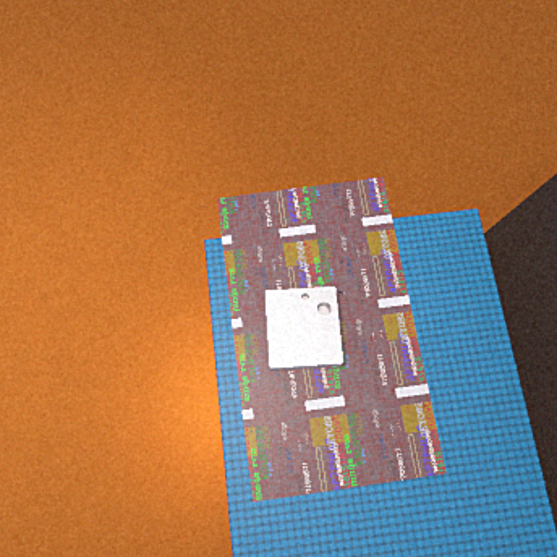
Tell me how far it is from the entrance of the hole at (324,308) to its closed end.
39 mm
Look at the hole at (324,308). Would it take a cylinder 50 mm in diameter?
Nope
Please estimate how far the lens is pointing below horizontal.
76°
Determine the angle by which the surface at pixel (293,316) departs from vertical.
90°
